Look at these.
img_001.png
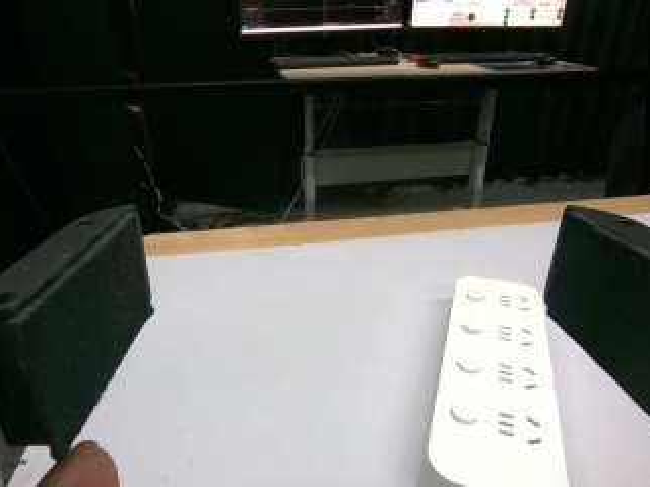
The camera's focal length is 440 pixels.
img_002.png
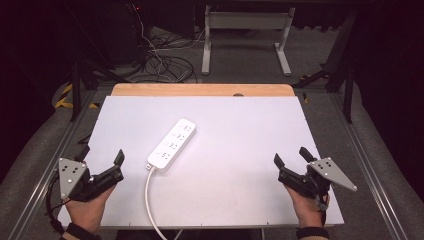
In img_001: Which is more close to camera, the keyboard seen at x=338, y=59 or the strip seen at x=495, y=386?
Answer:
strip
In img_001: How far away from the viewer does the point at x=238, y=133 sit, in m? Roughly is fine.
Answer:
2.2
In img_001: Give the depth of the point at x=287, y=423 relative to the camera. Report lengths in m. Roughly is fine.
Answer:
0.3
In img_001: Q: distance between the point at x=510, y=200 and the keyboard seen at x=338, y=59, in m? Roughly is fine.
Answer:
1.4
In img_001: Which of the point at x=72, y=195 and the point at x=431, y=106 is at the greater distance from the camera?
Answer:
point at x=431, y=106
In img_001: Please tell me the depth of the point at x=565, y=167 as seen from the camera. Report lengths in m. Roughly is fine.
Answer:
2.7
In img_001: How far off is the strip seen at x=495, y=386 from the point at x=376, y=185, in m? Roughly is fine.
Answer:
2.4
